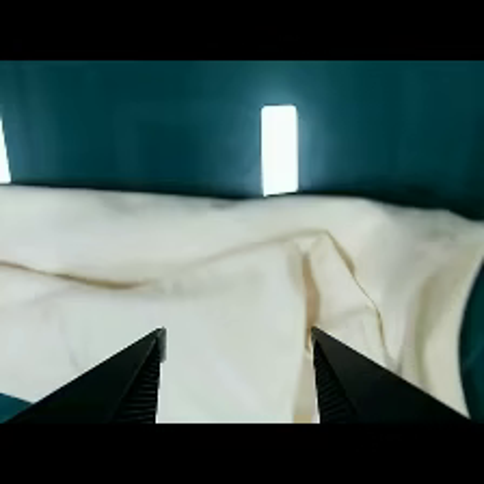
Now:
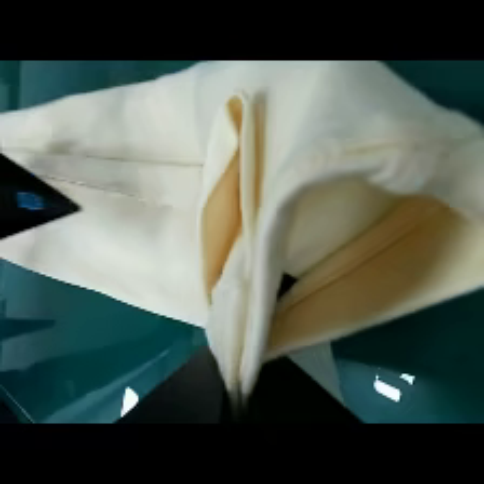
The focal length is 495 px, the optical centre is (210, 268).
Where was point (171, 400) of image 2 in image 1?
on the gripper
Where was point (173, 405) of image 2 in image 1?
on the gripper
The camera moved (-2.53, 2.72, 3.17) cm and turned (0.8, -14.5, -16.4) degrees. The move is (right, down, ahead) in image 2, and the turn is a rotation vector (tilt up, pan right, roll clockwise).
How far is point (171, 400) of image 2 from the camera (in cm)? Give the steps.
Match in image 1: it moves with the camera, so can't triangulate
Depth ≈ 11.5 cm
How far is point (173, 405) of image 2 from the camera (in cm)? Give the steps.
Match in image 1: it moves with the camera, so can't triangulate
Depth ≈ 11.2 cm
